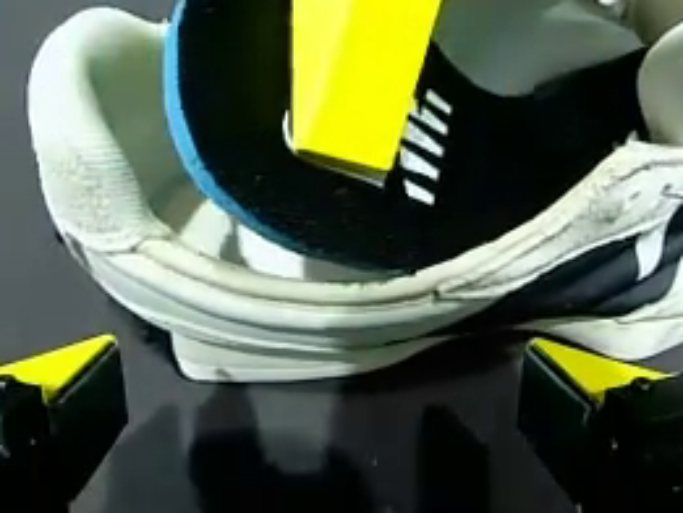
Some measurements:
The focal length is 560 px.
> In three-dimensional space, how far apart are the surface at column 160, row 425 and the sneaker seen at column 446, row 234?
approx. 133 millimetres
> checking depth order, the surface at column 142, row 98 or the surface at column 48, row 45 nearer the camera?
the surface at column 48, row 45
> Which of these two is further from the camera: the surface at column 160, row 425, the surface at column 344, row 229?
the surface at column 160, row 425
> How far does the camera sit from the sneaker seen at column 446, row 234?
approx. 109 millimetres
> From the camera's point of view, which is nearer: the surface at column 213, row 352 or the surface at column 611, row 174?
the surface at column 611, row 174
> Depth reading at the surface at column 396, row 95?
approx. 88 millimetres
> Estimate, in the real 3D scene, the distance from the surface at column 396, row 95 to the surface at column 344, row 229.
approx. 24 millimetres
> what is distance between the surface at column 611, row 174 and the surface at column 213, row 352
approx. 129 millimetres
